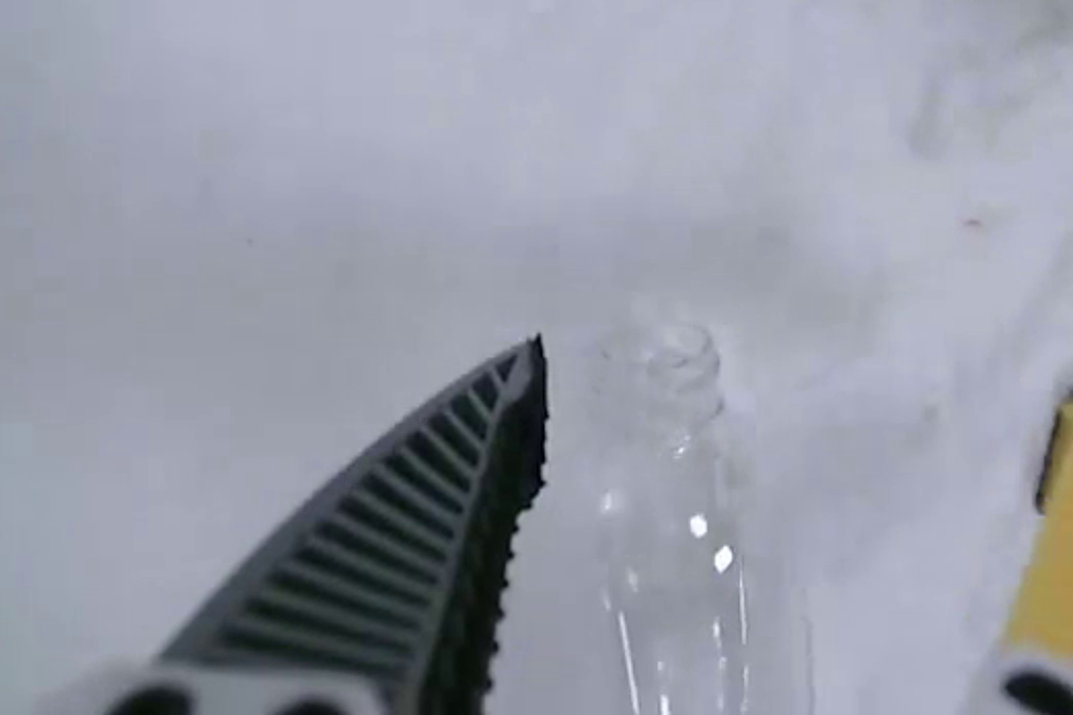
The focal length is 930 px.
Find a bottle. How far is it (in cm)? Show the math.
Pixel: (699, 611)
Edges: (597, 536), (754, 518)
Size in pixels = sqrt((754 - 597)^2 + (536 - 518)^2) = 158 px
True size ≈ 3.0 cm
Depth = focal length * true size / size in pixels = 930 * 3.0 / 158 = 17.7 cm
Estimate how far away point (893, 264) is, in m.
0.16
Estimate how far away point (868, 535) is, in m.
0.17
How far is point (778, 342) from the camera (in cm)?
16.3
